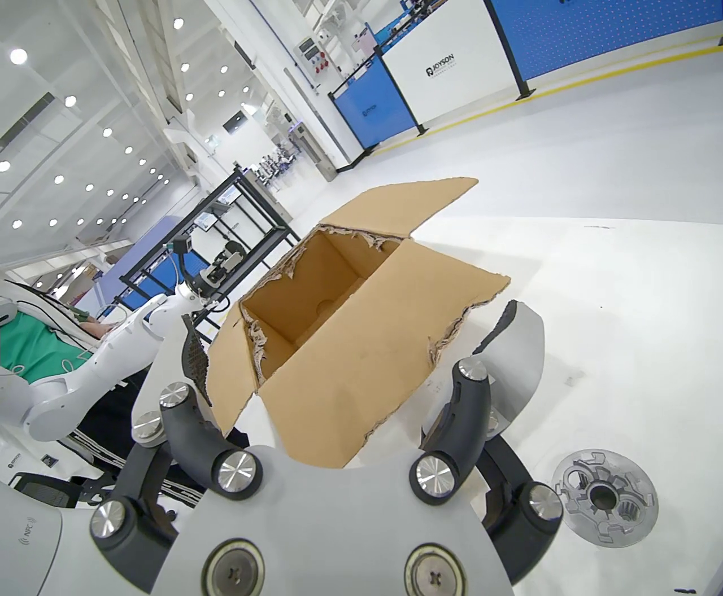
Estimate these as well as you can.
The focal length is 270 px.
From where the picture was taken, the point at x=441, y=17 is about 2.30 meters away.
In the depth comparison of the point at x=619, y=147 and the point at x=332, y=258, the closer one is the point at x=332, y=258.
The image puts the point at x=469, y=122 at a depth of 2.74 meters.
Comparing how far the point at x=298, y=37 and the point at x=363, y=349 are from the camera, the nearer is the point at x=363, y=349.
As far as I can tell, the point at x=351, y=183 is 4.11 meters from the camera.
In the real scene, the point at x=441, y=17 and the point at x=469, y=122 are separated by 0.97 meters, point to point.
